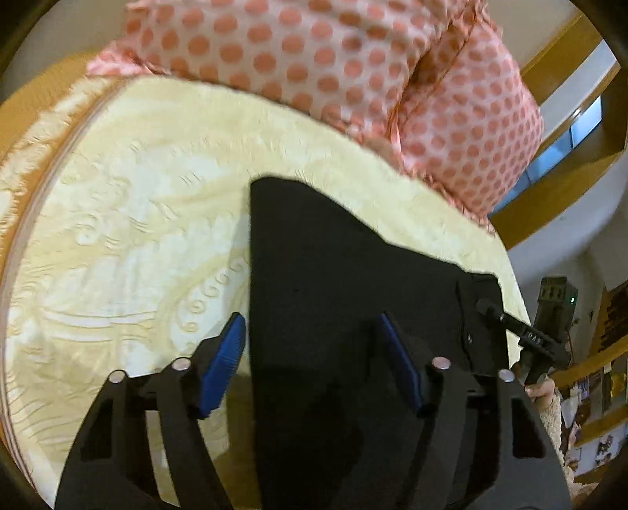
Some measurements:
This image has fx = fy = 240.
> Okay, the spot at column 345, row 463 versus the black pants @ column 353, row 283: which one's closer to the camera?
the spot at column 345, row 463
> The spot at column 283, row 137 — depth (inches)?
about 9.3 inches
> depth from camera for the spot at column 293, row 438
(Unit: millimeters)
about 93 millimeters
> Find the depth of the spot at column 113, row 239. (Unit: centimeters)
about 10.4 centimeters
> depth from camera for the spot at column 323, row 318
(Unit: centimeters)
about 13.6 centimeters
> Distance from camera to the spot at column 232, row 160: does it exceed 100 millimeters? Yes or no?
yes
